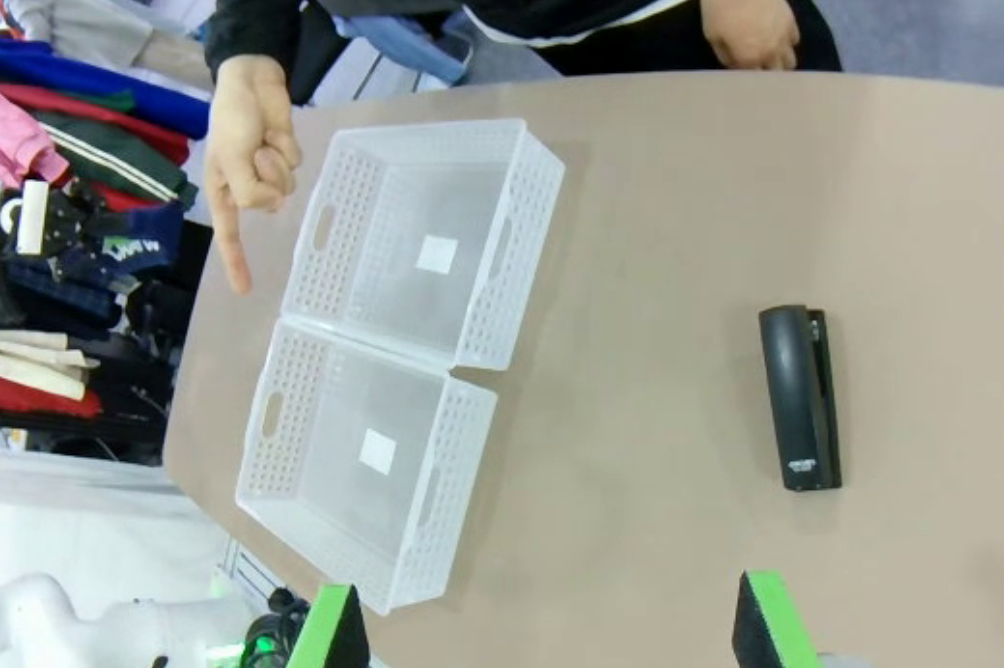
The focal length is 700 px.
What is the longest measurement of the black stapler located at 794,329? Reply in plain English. The physical length of the black stapler located at 794,329 comes to roughly 0.114 meters.
